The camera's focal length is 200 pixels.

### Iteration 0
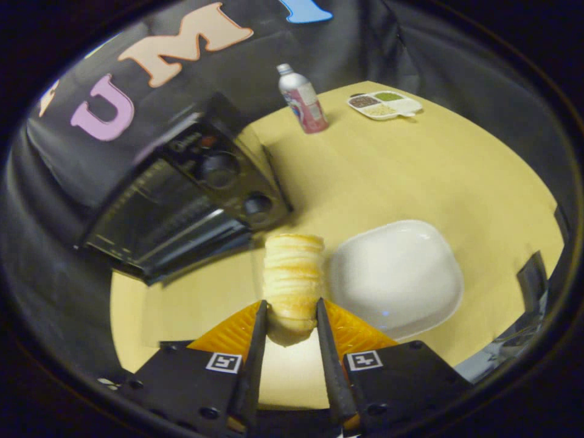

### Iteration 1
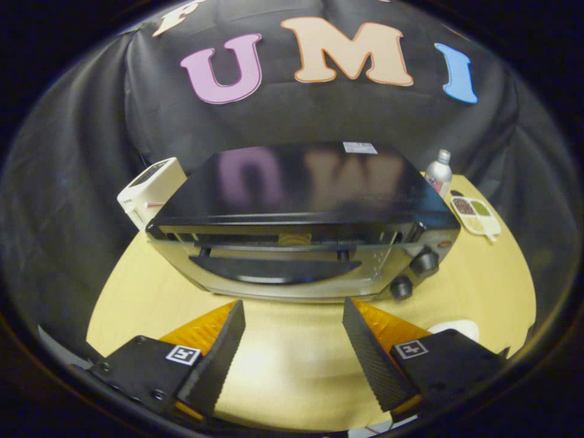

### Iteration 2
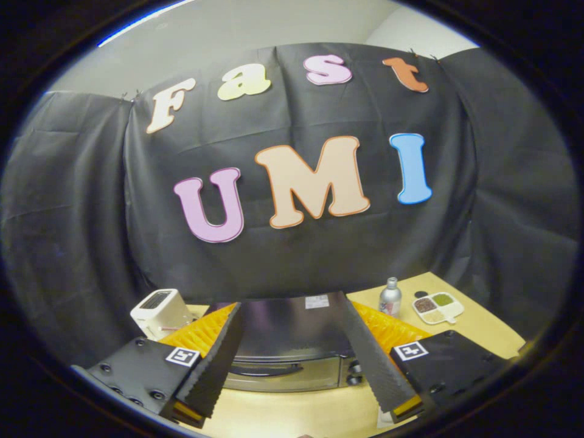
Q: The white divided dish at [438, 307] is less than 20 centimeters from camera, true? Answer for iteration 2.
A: Nope
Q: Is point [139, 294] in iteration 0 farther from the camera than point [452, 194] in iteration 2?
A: Nope
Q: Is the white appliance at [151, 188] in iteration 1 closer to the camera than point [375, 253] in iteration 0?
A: Nope
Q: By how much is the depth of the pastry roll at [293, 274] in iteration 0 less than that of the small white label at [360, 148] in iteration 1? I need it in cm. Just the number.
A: 15.1
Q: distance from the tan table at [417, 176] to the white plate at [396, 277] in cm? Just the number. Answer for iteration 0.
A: 17.9
